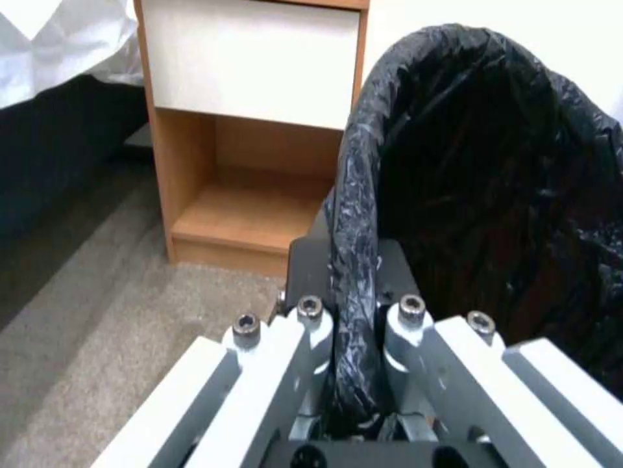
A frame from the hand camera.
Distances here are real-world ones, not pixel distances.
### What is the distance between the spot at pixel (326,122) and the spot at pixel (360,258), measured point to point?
Around 0.499m.

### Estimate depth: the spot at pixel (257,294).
Around 0.687m.

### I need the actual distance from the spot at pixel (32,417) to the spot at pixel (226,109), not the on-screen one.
Around 0.475m.

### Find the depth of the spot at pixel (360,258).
Around 0.099m.

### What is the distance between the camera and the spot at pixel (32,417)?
Around 0.477m.

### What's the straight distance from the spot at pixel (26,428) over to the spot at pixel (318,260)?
Around 0.590m.

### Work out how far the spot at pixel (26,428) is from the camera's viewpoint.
Around 0.466m.

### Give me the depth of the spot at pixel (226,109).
Around 0.578m.

